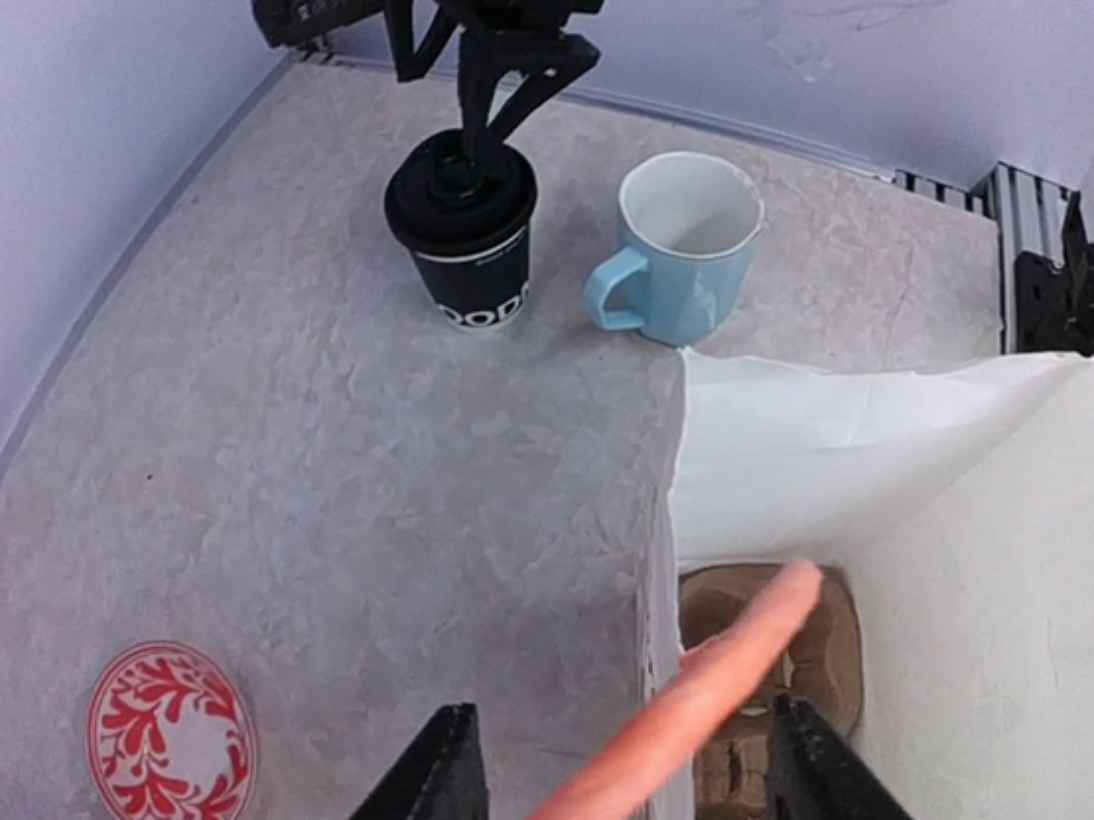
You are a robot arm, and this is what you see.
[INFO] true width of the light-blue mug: 7 cm
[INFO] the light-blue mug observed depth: 41 cm
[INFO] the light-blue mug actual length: 12 cm
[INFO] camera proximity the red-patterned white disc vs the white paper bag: the white paper bag
